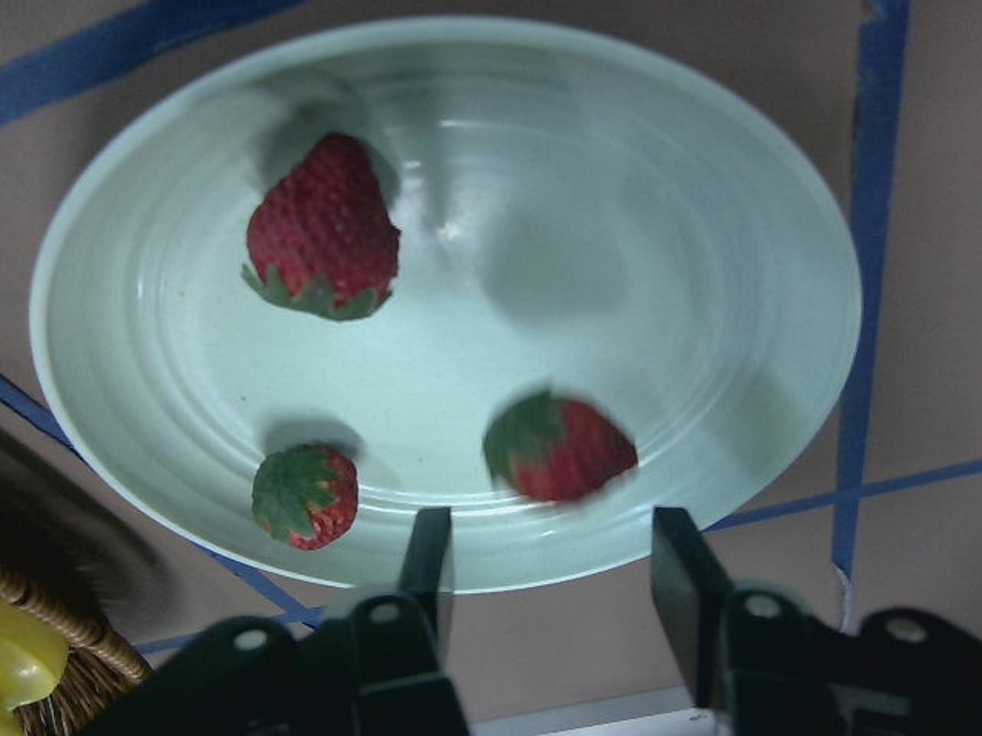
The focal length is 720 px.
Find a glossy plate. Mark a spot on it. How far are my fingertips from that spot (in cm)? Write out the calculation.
Where the fingertips would meet: at (554, 540), depth: about 15.9 cm
Glossy plate: at (737, 200), depth: about 15.4 cm
Forward = object depth - fingertip depth = 15.4 - 15.9 = -0.5 cm
Right of the fingertips: about 3.9 cm
Down from the fingertips: about -7.4 cm
Total distance = sqrt(forward^2 + right^2 + down^2) = sqrt((-0.5)^2 + 3.9^2 + (-7.4)^2) = 8.4 cm
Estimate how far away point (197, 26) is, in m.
0.132
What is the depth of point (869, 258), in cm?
18.7
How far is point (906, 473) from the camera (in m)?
0.268
